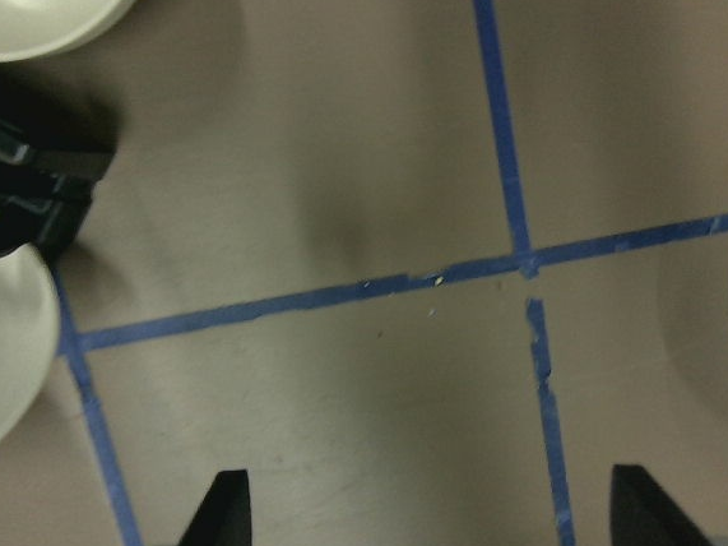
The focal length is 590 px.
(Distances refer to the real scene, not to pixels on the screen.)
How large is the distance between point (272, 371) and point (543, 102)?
0.198 m

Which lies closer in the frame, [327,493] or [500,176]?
[500,176]

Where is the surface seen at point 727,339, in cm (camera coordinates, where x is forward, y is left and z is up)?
(32.6, -20.5, -3.8)

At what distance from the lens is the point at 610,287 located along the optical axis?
12.44 inches

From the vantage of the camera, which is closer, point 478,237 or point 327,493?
point 478,237

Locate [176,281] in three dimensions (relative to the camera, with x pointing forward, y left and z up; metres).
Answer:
(0.302, 0.095, -0.004)

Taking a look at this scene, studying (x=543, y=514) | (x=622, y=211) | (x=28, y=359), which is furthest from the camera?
(x=543, y=514)

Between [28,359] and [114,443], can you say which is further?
[114,443]

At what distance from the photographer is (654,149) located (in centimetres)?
30.4

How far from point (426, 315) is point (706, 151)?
0.564 feet

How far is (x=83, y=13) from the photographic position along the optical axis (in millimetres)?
258

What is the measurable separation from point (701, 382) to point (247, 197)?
27.1cm

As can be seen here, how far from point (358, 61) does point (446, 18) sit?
4.8 cm

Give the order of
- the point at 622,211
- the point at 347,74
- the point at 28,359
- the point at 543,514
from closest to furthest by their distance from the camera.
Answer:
the point at 28,359 → the point at 347,74 → the point at 622,211 → the point at 543,514

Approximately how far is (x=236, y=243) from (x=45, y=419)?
13.6 cm

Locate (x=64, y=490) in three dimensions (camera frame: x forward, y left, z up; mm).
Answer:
(319, 159, -116)

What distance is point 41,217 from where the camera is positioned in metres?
0.266

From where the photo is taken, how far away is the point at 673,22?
11.52 inches

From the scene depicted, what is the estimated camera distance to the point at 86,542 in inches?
12.80

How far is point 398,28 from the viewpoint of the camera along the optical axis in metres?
0.286

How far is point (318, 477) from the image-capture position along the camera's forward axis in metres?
0.326

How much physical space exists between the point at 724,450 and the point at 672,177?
165mm

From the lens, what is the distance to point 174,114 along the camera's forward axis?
0.941 feet
